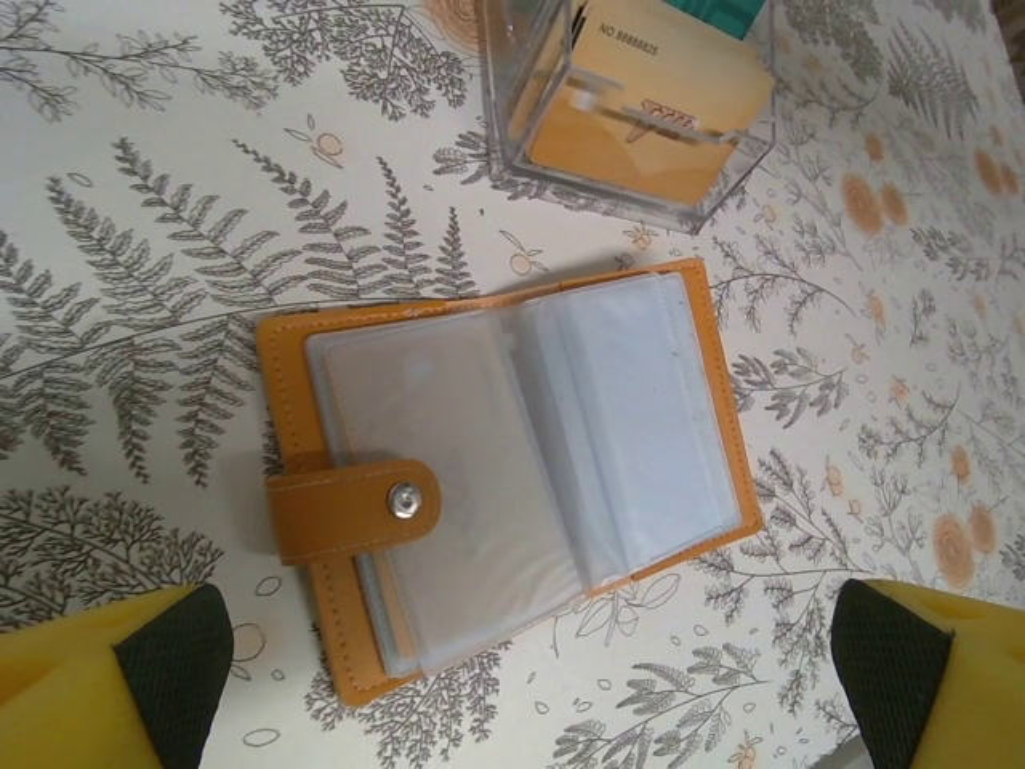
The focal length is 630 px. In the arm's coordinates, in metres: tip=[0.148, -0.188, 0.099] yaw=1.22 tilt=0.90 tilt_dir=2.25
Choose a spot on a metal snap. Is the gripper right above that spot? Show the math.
Metal snap: at (404, 497)
Going straight down, the gripper lands at: (355, 595)
Error right in the picture ≈ 0.007 m
Error up in the picture ≈ 0.024 m
Picture right, in the arm's axes = (cos(yaw), sin(yaw)) = (cos(1.22), sin(1.22)) = (0.344, 0.939)
Picture up, in the arm's axes = (-sin(yaw), cos(yaw)) = (-0.939, 0.344)
Move = error right × picture right + error up × picture up = 0.007 × (0.344, 0.939) + 0.024 × (-0.939, 0.344) = (-0.020, 0.015) m
New position = tip + move = (0.148, -0.188) + (-0.020, 0.015) = (0.128, -0.173) m
Distance to move = √((-0.020)² + 0.015²) = 0.025 m
Lined up (within 0.02 m)? 0.025 ≥ 0.02, so no
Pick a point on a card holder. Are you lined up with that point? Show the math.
Card holder: at (567, 412)
Going straight down, the gripper lands at: (355, 595)
Error right in the picture ≈ 0.064 m
Error up in the picture ≈ 0.054 m
Picture right, in the arm's axes = (cos(yaw), sin(yaw)) = (cos(1.22), sin(1.22)) = (0.344, 0.939)
Picture up, in the arm's axes = (-sin(yaw), cos(yaw)) = (-0.939, 0.344)
Move = error right × picture right + error up × picture up = 0.064 × (0.344, 0.939) + 0.054 × (-0.939, 0.344) = (-0.029, 0.079) m
New position = tip + move = (0.148, -0.188) + (-0.029, 0.079) = (0.119, -0.109) m
Distance to move = √((-0.029)² + 0.079²) = 0.084 m
Lined up (within 0.02 m)? 0.084 ≥ 0.02, so no
